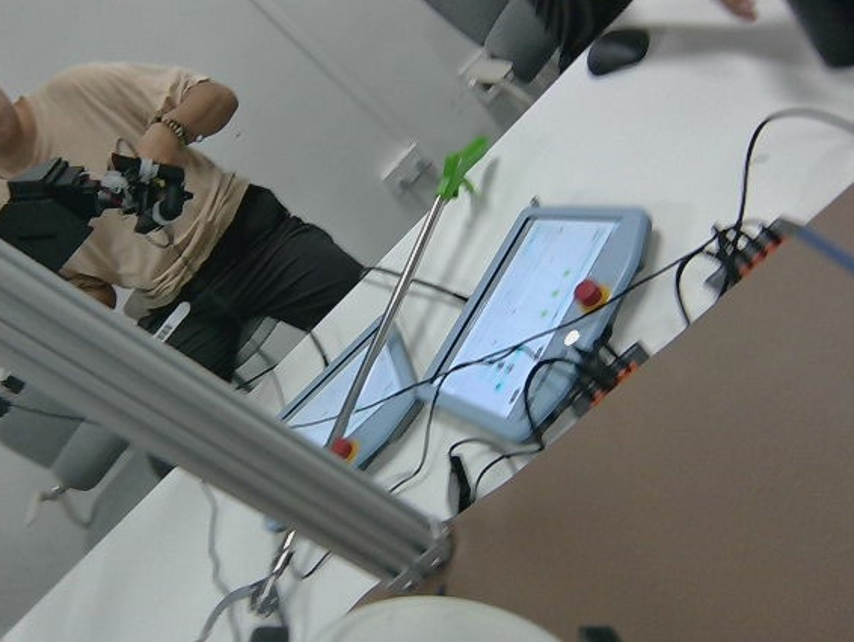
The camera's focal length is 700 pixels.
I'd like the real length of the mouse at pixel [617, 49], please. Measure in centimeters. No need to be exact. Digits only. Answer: 10
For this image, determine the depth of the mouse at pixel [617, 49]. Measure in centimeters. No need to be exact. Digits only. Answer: 103
